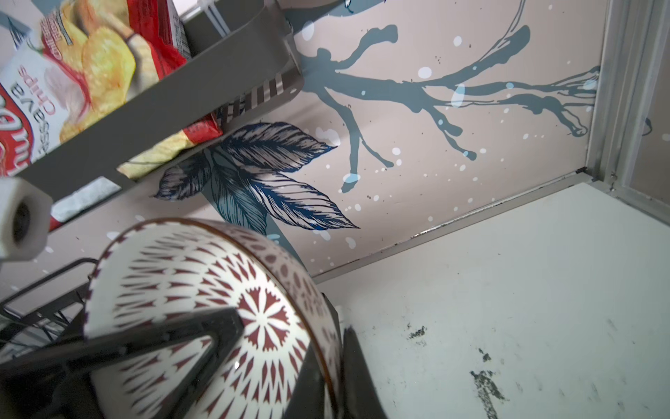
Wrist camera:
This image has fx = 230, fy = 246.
Operator: Find the distance between pixel [327, 83] and pixel [536, 104]. In m, please.
Robot: 0.327
Operator: Tell me the distance from the viewpoint to pixel [507, 307]. In m, please.
Robot: 0.302
Operator: Measured from the camera, is pixel [183, 334] farther than pixel [298, 157]? Reply YES or NO.
Robot: NO.
Operator: Report the point-to-point distance between pixel [350, 82] and pixel [298, 157]. In m, please.
Robot: 0.136
Operator: What distance separates pixel [288, 206] from pixel [183, 334]? In m, please.
Robot: 0.339
Operator: Need depth of pixel [536, 104] from the camera. In m, please.
Robot: 0.366
